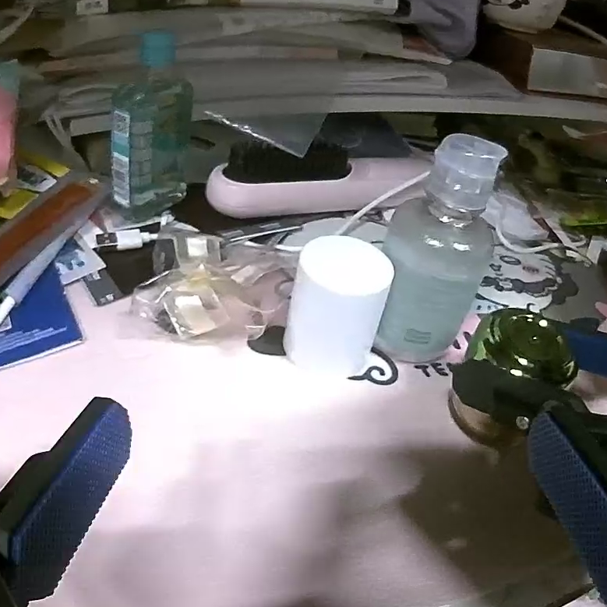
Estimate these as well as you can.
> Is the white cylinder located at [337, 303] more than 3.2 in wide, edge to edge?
no
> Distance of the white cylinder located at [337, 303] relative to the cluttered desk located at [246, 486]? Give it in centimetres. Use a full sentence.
As the crow flies, the cluttered desk located at [246, 486] to the white cylinder located at [337, 303] is 7.8 cm.
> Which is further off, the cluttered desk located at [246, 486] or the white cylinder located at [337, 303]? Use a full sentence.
From the camera's viewpoint, the farther of the cluttered desk located at [246, 486] and the white cylinder located at [337, 303] is the white cylinder.
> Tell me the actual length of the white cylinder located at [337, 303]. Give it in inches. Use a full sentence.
The real-world length of the white cylinder located at [337, 303] comes to approximately 2.4 in.
